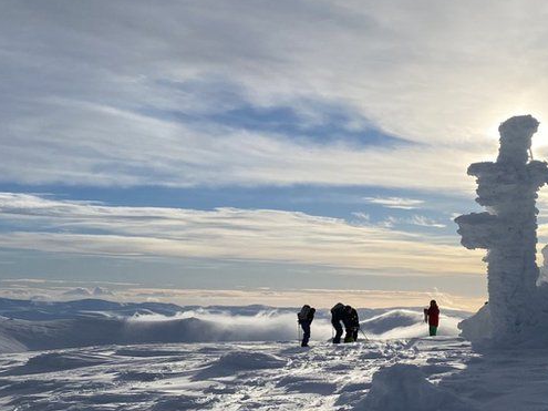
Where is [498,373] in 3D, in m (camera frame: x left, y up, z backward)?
(-6.40, -4.82, -17.75)

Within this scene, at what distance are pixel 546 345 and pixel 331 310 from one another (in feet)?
34.9

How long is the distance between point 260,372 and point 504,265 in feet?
47.3

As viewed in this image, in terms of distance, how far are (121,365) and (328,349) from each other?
8086 millimetres

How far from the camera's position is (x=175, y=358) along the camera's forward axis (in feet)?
86.0

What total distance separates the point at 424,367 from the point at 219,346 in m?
14.3

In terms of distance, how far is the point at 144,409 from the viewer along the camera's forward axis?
15.3 m

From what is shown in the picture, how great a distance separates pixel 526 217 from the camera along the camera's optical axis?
29.6m

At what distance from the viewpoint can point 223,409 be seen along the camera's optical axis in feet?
48.7

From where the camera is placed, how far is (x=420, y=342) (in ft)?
94.6

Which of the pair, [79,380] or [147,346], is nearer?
[79,380]

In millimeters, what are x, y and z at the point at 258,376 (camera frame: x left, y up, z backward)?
(436, -5164, -19798)

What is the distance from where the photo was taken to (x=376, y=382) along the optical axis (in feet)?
46.5

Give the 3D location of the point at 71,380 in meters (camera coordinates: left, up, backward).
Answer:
(6.09, -5.38, -20.89)

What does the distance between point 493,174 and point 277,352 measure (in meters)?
13.0

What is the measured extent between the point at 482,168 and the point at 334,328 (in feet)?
35.1

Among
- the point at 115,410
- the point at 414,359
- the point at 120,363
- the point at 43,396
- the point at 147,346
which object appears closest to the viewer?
the point at 115,410

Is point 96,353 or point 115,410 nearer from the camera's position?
point 115,410

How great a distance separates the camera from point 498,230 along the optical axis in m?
29.5

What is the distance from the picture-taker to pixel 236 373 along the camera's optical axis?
2068 cm

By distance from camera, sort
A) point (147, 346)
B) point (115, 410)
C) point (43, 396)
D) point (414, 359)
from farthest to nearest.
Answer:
point (147, 346) → point (414, 359) → point (43, 396) → point (115, 410)

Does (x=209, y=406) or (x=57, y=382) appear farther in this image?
(x=57, y=382)

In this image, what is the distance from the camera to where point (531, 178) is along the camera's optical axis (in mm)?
29260
